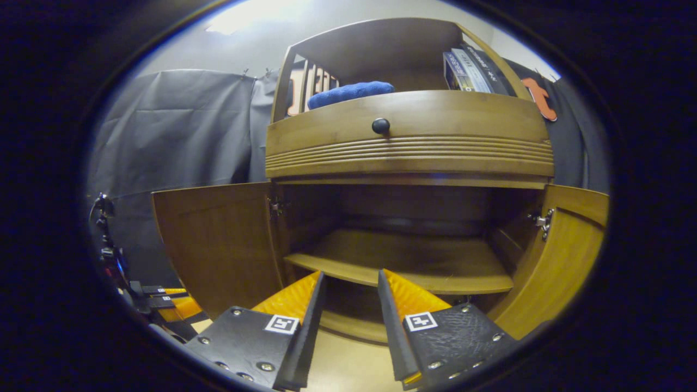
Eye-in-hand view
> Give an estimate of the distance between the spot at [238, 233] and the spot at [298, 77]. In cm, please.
About 100.2 cm
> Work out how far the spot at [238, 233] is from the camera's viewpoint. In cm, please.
About 30.1 cm
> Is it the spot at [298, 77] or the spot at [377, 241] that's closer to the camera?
The spot at [377, 241]
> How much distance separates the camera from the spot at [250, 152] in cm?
About 81.5 cm
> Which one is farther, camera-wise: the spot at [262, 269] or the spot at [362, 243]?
The spot at [362, 243]
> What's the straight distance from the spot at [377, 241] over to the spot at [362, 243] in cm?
About 4.4 cm
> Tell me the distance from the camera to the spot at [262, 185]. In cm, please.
About 35.8 cm
